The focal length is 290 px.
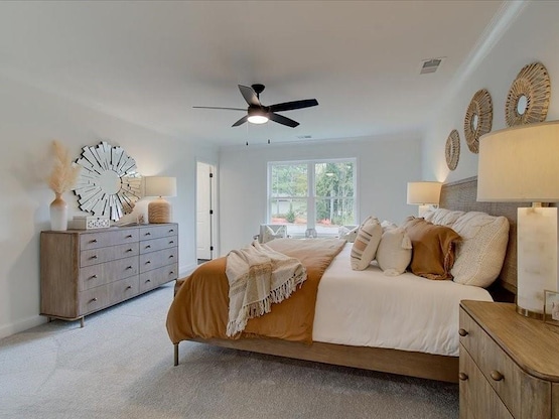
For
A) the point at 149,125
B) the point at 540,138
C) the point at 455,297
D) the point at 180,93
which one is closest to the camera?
the point at 540,138

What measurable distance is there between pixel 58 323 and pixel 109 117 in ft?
8.32

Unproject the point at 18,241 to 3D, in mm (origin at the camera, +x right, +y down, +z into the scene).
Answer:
(-2557, 310, 2888)

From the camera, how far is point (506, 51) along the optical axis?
1.99m

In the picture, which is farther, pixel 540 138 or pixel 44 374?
pixel 44 374

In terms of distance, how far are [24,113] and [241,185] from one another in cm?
372

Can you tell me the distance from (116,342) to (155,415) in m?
1.17

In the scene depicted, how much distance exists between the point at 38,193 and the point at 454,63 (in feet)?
13.8

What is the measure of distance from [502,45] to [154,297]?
4375mm

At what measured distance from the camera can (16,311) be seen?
2.87 meters

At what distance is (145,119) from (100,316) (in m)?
2.63

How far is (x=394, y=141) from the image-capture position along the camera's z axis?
17.3ft

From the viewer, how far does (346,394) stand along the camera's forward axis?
189cm

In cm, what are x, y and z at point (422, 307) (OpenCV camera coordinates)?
(87, 59, 176)

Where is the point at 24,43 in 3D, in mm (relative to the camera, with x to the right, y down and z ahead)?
(-1934, -1258, 2236)

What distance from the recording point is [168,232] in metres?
4.28

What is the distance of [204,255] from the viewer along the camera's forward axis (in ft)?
21.1

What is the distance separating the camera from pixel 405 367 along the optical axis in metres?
1.82

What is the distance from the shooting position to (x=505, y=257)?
5.86 ft

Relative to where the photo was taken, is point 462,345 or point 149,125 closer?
point 462,345

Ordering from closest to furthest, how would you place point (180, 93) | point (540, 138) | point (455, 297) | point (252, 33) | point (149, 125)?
point (540, 138), point (455, 297), point (252, 33), point (180, 93), point (149, 125)

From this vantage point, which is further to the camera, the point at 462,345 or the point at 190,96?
the point at 190,96

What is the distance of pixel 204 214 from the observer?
6.33m
